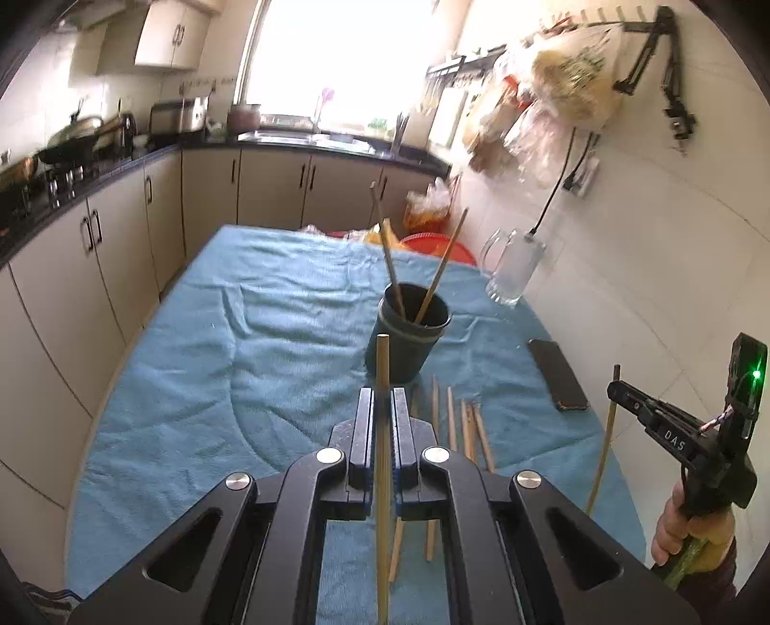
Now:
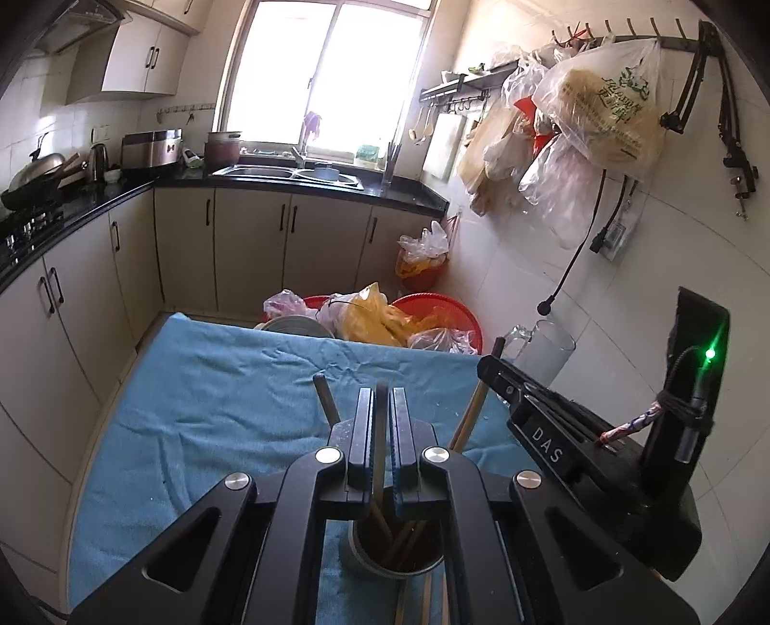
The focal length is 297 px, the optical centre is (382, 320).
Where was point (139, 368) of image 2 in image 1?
[202, 252]
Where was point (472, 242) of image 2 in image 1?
[471, 195]
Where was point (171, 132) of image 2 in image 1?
[198, 102]
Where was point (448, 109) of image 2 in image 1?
[452, 85]
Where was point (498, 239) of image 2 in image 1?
[492, 190]
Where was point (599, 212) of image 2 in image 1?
[570, 160]
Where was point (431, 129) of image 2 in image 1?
[436, 102]
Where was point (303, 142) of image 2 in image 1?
[319, 112]
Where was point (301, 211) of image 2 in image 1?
[319, 171]
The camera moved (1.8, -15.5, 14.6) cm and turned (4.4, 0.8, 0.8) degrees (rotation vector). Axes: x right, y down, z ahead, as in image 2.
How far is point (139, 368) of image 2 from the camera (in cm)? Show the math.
Same point in image 1: (202, 252)
Lens distortion: too large to triangulate
Depth by eye: about 32.4 cm
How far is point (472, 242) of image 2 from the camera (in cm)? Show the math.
Same point in image 1: (471, 195)
Lens distortion: too large to triangulate
Depth by eye: about 105.5 cm
